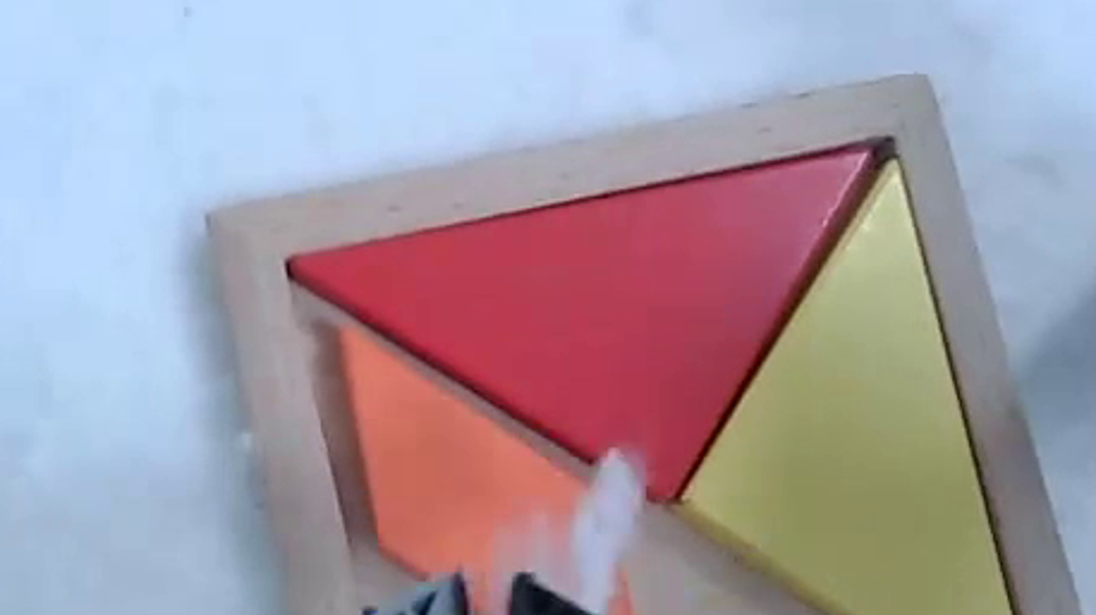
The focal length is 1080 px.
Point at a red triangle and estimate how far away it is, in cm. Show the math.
Location: (613, 321)
Endpoints: (579, 203), (626, 445)
Apparent span = √((626 - 579)² + (445 - 203)²) = 247 px
Actual span ≈ 4.0 cm
Depth = focal length · actual span / apparent span = 1080 · 4.0 / 247 = 17.5 cm
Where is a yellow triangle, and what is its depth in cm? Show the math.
Location: (836, 472)
Endpoints: (702, 520), (969, 452)
Apparent span = √((969 - 702)² + (520 - 452)²) = 276 px
Actual span ≈ 4.7 cm
Depth = focal length · actual span / apparent span = 1080 · 4.7 / 276 = 18.4 cm
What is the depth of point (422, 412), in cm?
17.1
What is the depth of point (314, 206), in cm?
17.4
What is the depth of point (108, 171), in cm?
17.3
